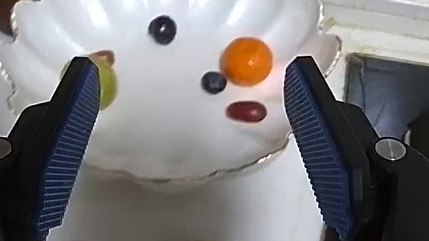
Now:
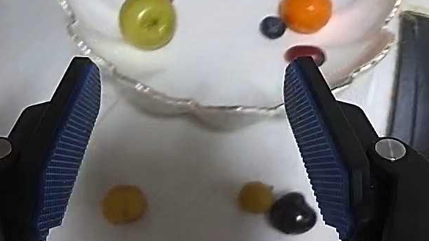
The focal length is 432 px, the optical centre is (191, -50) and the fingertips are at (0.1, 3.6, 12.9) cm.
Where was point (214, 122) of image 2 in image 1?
[152, 190]
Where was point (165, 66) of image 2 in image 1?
[106, 129]
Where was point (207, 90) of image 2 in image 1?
[147, 153]
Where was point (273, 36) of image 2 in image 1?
[215, 91]
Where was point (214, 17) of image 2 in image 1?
[155, 74]
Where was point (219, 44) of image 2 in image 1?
[160, 103]
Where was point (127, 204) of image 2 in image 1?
out of view
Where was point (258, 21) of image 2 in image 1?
[199, 76]
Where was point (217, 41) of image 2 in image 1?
[158, 100]
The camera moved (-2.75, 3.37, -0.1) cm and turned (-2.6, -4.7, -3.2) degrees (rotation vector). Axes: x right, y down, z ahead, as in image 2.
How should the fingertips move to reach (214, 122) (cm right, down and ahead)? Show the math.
Same point in image 1: (152, 190)
Lens distortion: too large to triangulate
Depth ~ 30.6 cm
Right of the camera ~ 1.7 cm
Down from the camera ~ 13.0 cm
Offset = (right, down, depth) - fingertips = (1.7, 13.0, 30.6) - (0.1, 3.6, 12.9) = (1.6, 9.4, 17.7) cm
If I closed now, would that point be between the fingertips? no
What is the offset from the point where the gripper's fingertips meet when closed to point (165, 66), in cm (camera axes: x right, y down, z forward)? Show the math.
Same point in image 1: (106, 129)
Lens distortion: too large to triangulate
Depth ~ 34.3 cm
Right of the camera ~ -2.1 cm
Down from the camera ~ 9.5 cm
Offset = (right, down, depth) - fingertips = (-2.1, 9.5, 34.3) - (0.1, 3.6, 12.9) = (-2.2, 5.9, 21.4) cm
If I closed now, would that point be between the fingertips? no
